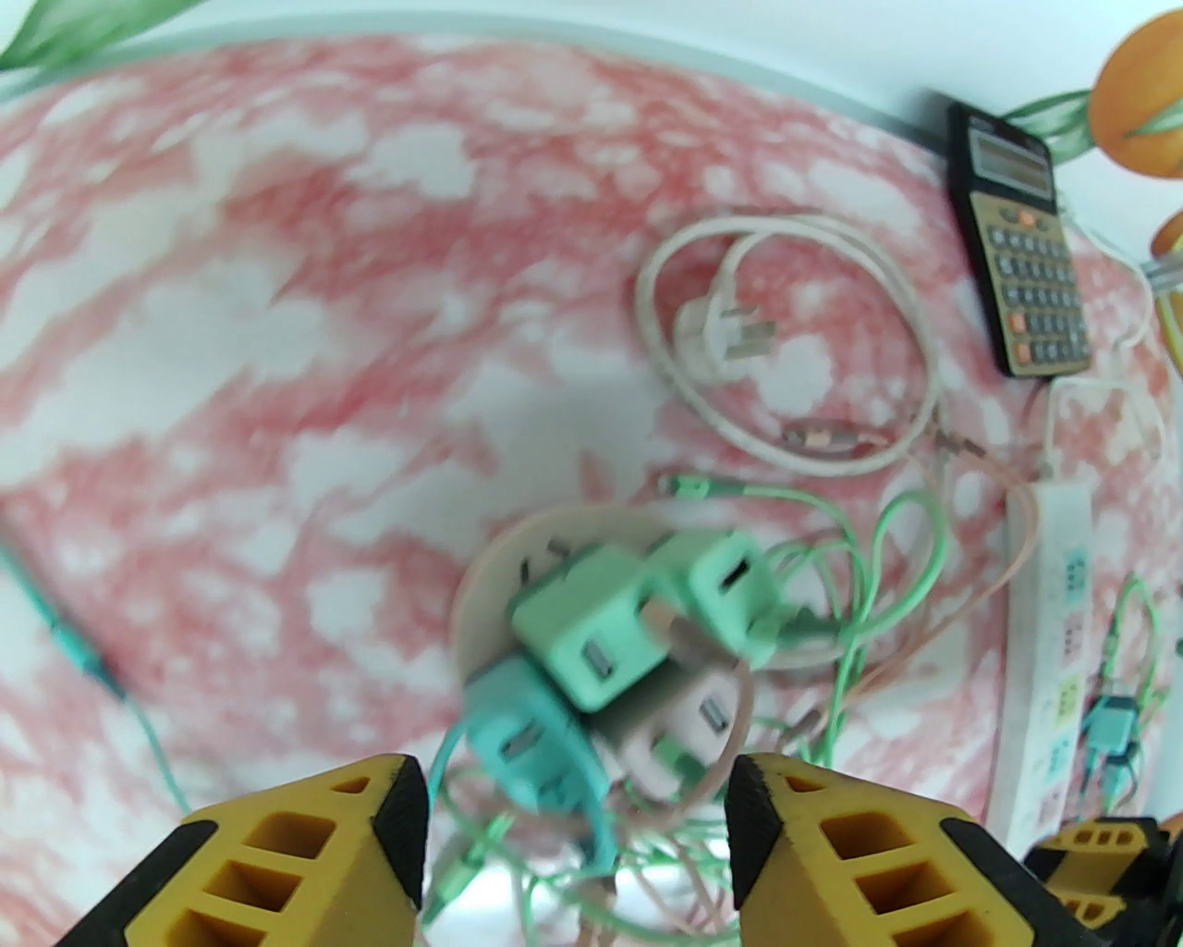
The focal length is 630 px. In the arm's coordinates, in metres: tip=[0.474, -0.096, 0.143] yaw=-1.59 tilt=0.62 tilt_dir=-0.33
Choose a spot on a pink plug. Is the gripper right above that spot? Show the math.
Pink plug: pixel (689, 720)
Where the gripper would land: (461, 641)
Error right in the image ≈ 0.055 m
Error up in the image ≈ -0.014 m
Image right, in the arm's axes = (cos(yaw), sin(yaw)) = (cos(-1.59), sin(-1.59)) = (-0.019, -1.000)
Image up, in the arm's axes = (-sin(yaw), cos(yaw)) = (1.000, -0.019)
Move = error right · image right + error up · image up = 0.055 · (-0.019, -1.000) + (-0.014) · (1.000, -0.019) = (-0.015, -0.055) m
New position = tip + move = (0.474, -0.096) + (-0.015, -0.055) = (0.459, -0.151) m
Length of the move = √((-0.015)² + (-0.055)²) = 0.057 m
Lined up (within 0.02 m)? 0.057 ≥ 0.02, so no
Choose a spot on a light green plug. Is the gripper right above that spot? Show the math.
Light green plug: pixel (591, 630)
Where the gripper would land: (461, 641)
Error right in the image ≈ 0.027 m
Error up in the image ≈ 0.014 m
Image right, in the arm's axes = (cos(yaw), sin(yaw)) = (cos(-1.59), sin(-1.59)) = (-0.019, -1.000)
Image up, in the arm's axes = (-sin(yaw), cos(yaw)) = (1.000, -0.019)
Move = error right · image right + error up · image up = 0.027 · (-0.019, -1.000) + 0.014 · (1.000, -0.019) = (0.013, -0.027) m
New position = tip + move = (0.474, -0.096) + (0.013, -0.027) = (0.487, -0.123) m
Length of the move = √(0.013² + (-0.027)²) = 0.030 m
Lined up (within 0.02 m)? 0.030 ≥ 0.02, so no
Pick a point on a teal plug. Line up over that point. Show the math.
Teal plug: pixel (523, 739)
Where the gripper would land: (461, 641)
Error right in the image ≈ 0.009 m
Error up in the image ≈ -0.017 m
Image right, in the arm's axes = (cos(yaw), sin(yaw)) = (cos(-1.59), sin(-1.59)) = (-0.019, -1.000)
Image up, in the arm's axes = (-sin(yaw), cos(yaw)) = (1.000, -0.019)
Move = error right · image right + error up · image up = 0.009 · (-0.019, -1.000) + (-0.017) · (1.000, -0.019) = (-0.017, -0.009) m
New position = tip + move = (0.474, -0.096) + (-0.017, -0.009) = (0.457, -0.105) m
Length of the move = √((-0.017)² + (-0.009)²) = 0.019 m
Lined up before the move (within 0.02 m)? 0.019 < 0.02, so yes
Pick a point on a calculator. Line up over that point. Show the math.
Calculator: pixel (1022, 269)
Where the gripper would land: (461, 641)
Error right in the image ≈ 0.339 m
Error up in the image ≈ 0.205 m
Image right, in the arm's axes = (cos(yaw), sin(yaw)) = (cos(-1.59), sin(-1.59)) = (-0.019, -1.000)
Image up, in the arm's axes = (-sin(yaw), cos(yaw)) = (1.000, -0.019)
Move = error right · image right + error up · image up = 0.339 · (-0.019, -1.000) + 0.205 · (1.000, -0.019) = (0.199, -0.343) m
New position = tip + move = (0.474, -0.096) + (0.199, -0.343) = (0.673, -0.439) m
Length of the move = √(0.199² + (-0.343)²) = 0.397 m
Lined up before the move (within 0.02 m)? 0.397 ≥ 0.02, so no
